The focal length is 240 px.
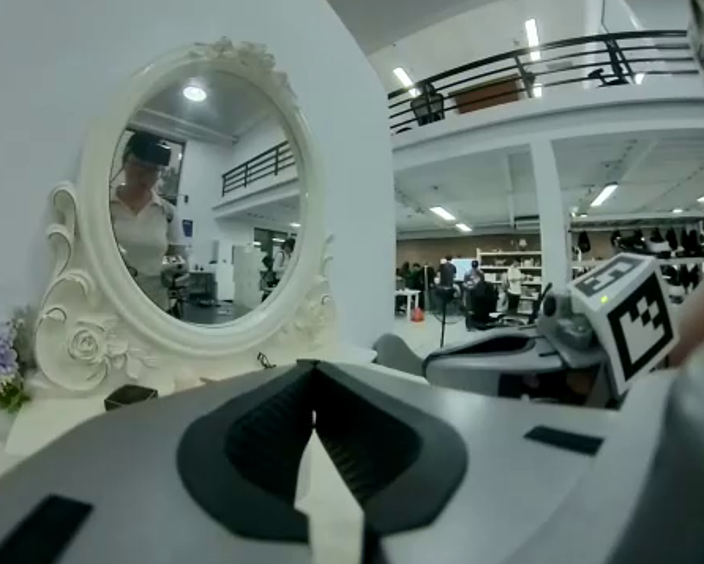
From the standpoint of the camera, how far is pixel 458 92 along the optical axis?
259.6 centimetres

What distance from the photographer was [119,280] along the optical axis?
0.26 metres

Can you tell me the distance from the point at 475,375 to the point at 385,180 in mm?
995

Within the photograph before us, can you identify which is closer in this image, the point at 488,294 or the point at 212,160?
the point at 212,160

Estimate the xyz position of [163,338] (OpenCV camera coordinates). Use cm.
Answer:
(-30.2, 10.5, 31.8)

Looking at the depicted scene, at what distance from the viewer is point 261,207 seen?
51.6 centimetres

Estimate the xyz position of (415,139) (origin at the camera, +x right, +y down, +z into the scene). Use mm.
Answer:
(894, -1815, 2780)

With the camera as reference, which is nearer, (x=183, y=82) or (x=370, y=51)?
(x=183, y=82)

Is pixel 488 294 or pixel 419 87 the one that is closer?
pixel 419 87

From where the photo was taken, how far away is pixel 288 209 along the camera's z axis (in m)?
0.58

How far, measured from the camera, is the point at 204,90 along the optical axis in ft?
1.13

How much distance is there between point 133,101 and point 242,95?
0.27 meters

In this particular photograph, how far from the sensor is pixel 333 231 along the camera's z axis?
0.69 meters

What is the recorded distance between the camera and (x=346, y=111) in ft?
2.42

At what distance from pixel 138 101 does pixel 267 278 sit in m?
0.46

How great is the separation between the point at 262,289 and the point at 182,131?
0.39 metres

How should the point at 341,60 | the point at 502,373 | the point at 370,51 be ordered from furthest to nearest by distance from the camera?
the point at 370,51 > the point at 341,60 > the point at 502,373

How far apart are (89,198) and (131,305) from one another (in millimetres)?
177

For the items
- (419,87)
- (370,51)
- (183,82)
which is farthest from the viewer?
(370,51)

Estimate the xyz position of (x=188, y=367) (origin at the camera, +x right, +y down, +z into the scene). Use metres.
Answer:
(-0.283, 0.164, 0.362)

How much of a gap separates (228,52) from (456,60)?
5458 millimetres

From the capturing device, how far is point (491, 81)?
2265 millimetres

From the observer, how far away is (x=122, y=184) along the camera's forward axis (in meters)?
0.26
